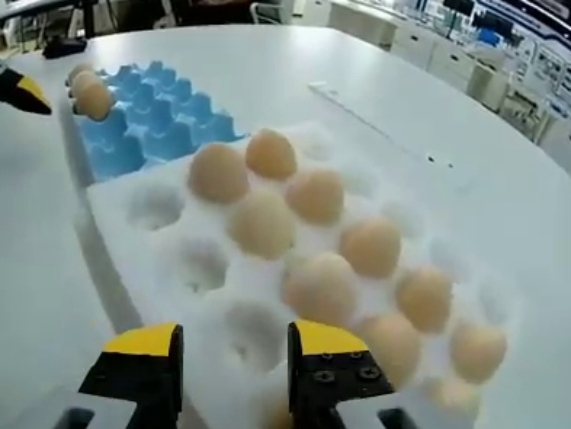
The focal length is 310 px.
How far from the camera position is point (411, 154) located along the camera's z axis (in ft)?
1.26

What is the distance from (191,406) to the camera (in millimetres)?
129

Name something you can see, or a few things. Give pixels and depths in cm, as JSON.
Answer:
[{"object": "white tray", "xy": [146, 258], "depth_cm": 15.9}]

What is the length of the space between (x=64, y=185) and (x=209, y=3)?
216.1cm

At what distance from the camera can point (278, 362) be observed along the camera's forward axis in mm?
137

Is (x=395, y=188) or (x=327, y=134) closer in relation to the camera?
(x=395, y=188)

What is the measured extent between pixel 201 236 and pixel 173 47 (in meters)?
0.52

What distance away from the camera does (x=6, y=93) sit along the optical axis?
0.18m

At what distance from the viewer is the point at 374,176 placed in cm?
26.5

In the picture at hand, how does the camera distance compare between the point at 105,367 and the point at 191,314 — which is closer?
the point at 105,367

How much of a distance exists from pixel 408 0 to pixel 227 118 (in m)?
7.57

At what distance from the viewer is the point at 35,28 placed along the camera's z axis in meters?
1.45

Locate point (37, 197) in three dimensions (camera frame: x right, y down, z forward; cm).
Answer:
(-20.5, -0.9, 19.4)

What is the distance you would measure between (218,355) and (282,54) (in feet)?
2.06

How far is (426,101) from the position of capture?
0.59 m

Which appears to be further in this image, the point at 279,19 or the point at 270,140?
the point at 279,19

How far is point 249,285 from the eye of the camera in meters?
0.16

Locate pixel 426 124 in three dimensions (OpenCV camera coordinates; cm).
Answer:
(25.5, -14.9, 48.6)
